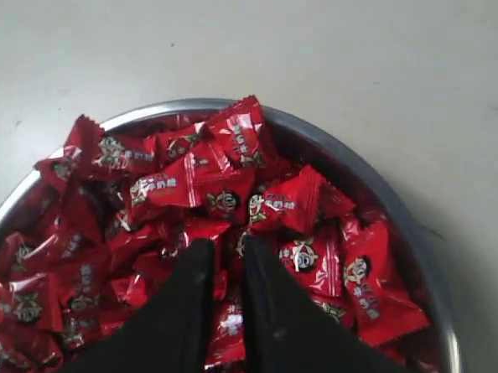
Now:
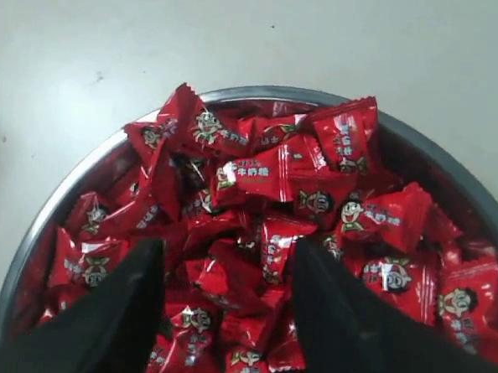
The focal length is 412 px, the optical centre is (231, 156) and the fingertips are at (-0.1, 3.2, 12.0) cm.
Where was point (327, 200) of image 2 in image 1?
[233, 198]
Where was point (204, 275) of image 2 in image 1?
[131, 290]
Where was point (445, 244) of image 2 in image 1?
[344, 217]
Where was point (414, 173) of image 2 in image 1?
[309, 157]
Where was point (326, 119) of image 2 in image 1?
[220, 123]
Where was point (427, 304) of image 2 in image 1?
[334, 278]
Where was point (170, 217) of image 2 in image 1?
[93, 242]
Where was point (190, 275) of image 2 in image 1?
[117, 293]
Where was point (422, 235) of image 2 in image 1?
[318, 213]
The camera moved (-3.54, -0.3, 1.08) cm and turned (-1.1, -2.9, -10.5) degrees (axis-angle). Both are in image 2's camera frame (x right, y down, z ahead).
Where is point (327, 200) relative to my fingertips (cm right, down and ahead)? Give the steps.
Same point in image 1: (233, 198)
Lens distortion: small
Without the rotation = (233, 198) rotated by (1.1, 2.9, 10.5) degrees = (247, 192)
Shift in x = 247 - 327 = -80 px
Pixels from centre = 247 - 231 = 16 px
Depth = (focal length * move right - pixels from centre * move ahead) / shift = (412 * (-3.54) - 16 * 1.08) / (-80) = (-1458.48 - 17.28) / (-80) = -1475.76 / (-80) = 18.4 cm
Right of the camera = (x - centre x) * depth / focal length = (327 - 231) * 18.4 / 412 = 4.3 cm
Down from the camera = (y - centre y) * depth / focal length = (200 - 156) * 18.4 / 412 = 2.0 cm
From the fingertips = (right, down, depth) - fingertips = (4.3, 2.0, 18.4) - (-0.1, 3.2, 12.0) = (4.4, -1.2, 6.4) cm
Between the fingers? no
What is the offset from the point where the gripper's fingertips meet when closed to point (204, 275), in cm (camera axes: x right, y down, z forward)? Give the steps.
Same point in image 1: (131, 290)
Lens distortion: small
Without the rotation = (131, 290) rotated by (1.1, 2.9, 10.5) degrees = (132, 262)
Shift in x = 132 - 204 = -72 px
Pixels from centre = 132 - 231 = -99 px
Depth = (focal length * move right - pixels from centre * move ahead) / shift = (412 * (-3.54) - (-99) * 1.08) / (-72) = (-1458.48 - (-106.92)) / (-72) = -1351.56 / (-72) = 18.8 cm
Right of the camera = (x - centre x) * depth / focal length = (204 - 231) * 18.8 / 412 = -1.2 cm
Down from the camera = (y - centre y) * depth / focal length = (275 - 156) * 18.8 / 412 = 5.4 cm
From the fingertips = (right, down, depth) - fingertips = (-1.2, 5.4, 18.8) - (-0.1, 3.2, 12.0) = (-1.1, 2.2, 6.8) cm
Between the fingers? no
